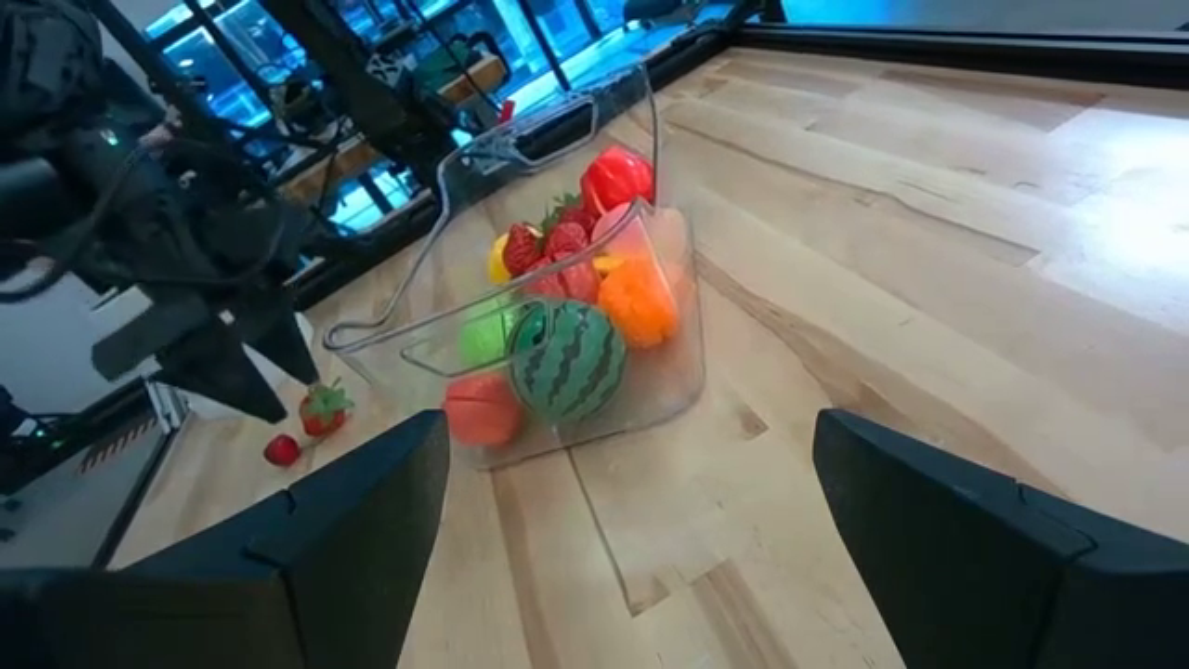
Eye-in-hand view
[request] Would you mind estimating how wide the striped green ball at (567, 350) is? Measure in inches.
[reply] roughly 2.1 inches
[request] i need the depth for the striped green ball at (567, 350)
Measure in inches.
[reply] It's about 11.3 inches away.
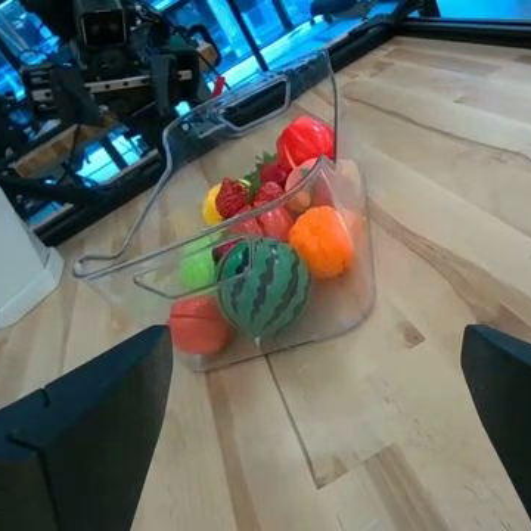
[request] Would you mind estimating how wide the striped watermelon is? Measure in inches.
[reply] roughly 2.3 inches
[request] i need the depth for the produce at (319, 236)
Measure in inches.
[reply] It's about 12.5 inches away.
